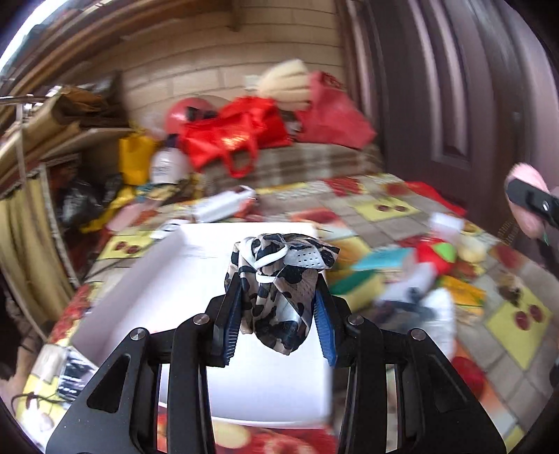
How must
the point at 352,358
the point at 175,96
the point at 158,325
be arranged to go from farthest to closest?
the point at 175,96 → the point at 158,325 → the point at 352,358

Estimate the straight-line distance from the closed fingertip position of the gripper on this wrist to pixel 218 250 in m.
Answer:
0.257

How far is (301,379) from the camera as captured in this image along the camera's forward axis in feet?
0.504

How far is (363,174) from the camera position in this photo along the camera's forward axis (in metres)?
0.782

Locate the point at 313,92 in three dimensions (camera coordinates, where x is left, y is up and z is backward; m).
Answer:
(-0.146, 0.519, -0.695)

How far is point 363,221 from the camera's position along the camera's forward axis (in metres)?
0.431

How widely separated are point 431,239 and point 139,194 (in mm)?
987

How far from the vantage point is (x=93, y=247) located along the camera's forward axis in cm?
76.7

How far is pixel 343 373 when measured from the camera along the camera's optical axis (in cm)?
15.5

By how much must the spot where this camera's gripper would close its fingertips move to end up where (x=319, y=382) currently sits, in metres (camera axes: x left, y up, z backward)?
(-0.038, -0.098, -0.018)

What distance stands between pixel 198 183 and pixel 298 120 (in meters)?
0.514

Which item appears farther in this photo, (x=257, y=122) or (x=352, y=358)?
(x=257, y=122)

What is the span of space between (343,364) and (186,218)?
51.1 centimetres

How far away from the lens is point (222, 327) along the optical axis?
73mm

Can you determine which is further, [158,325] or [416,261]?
[416,261]

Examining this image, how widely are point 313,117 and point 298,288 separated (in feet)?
2.622

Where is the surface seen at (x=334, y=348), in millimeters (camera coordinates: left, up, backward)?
(-21, -43, -66)

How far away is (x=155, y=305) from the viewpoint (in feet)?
0.786

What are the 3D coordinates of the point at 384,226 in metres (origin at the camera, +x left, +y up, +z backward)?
(-0.223, 0.005, -0.404)

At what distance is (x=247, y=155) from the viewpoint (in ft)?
2.423

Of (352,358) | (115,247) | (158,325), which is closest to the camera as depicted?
(352,358)

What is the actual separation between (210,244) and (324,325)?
13.10 inches

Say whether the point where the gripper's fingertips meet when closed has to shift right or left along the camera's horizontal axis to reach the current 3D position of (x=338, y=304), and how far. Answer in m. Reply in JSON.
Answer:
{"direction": "right", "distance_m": 0.029}

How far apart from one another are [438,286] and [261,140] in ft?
2.310

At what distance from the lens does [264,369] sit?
0.546 ft

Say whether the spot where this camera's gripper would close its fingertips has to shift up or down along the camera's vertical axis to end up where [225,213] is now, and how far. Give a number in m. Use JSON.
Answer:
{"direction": "up", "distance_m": 0.071}

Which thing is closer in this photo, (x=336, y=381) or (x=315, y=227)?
(x=336, y=381)
